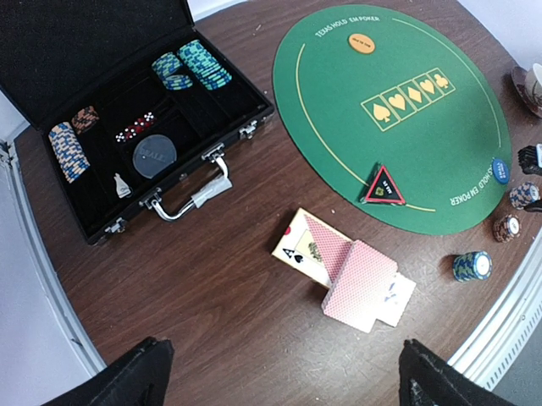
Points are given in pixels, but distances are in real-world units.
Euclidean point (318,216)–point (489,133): 0.395m.
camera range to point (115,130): 0.345m.
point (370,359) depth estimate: 0.326m.
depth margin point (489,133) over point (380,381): 0.112m.
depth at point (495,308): 0.357m.
